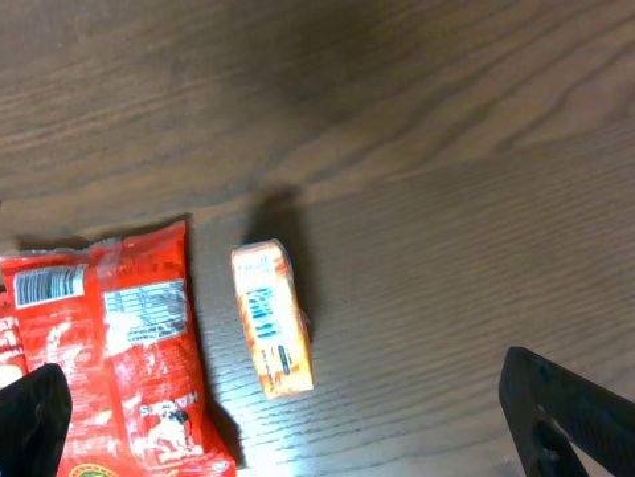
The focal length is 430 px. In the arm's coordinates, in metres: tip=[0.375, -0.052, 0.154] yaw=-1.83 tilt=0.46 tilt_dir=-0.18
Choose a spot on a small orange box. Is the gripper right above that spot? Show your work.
Small orange box: at (270, 313)
Where the gripper would land: (283, 316)
Error right in the image ~ -0.007 m
Error up in the image ~ 0.001 m
Image right, in the arm's axes = (cos(yaw), sin(yaw)) = (cos(-1.83), sin(-1.83)) = (-0.256, -0.967)
Image up, in the arm's axes = (-sin(yaw), cos(yaw)) = (0.967, -0.256)
Move = error right * image right + error up * image up = -0.007 * (-0.256, -0.967) + 0.001 * (0.967, -0.256) = (0.003, 0.007) m
Target = tip + move = (0.375, -0.052) + (0.003, 0.007) = (0.378, -0.045) m
Distance to move = sqrt(0.003**2 + 0.007**2) = 0.008 m
Lined up (within 0.02 m)? 0.008 < 0.02, so yes
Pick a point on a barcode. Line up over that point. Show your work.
Barcode: at (44, 285)
Where the gripper would land: (283, 316)
Error right in the image ~ -0.133 m
Error up in the image ~ 0.011 m
Image right, in the arm's axes = (cos(yaw), sin(yaw)) = (cos(-1.83), sin(-1.83)) = (-0.256, -0.967)
Image up, in the arm's axes = (-sin(yaw), cos(yaw)) = (0.967, -0.256)
Move = error right * image right + error up * image up = -0.133 * (-0.256, -0.967) + 0.011 * (0.967, -0.256) = (0.045, 0.126) m
Target = tip + move = (0.375, -0.052) + (0.045, 0.126) = (0.420, 0.074) m
Distance to move = sqrt(0.045**2 + 0.126**2) = 0.134 m
Lined up to begin with (within 0.02 m)? 0.134 >= 0.02, so no
